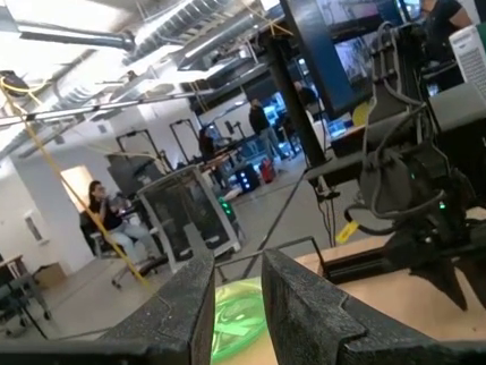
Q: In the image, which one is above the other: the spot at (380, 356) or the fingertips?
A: the fingertips
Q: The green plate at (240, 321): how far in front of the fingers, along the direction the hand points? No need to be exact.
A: 25 cm
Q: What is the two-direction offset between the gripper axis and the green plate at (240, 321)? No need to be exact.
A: right 3 cm / down 21 cm
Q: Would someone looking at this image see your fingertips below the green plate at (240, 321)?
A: no
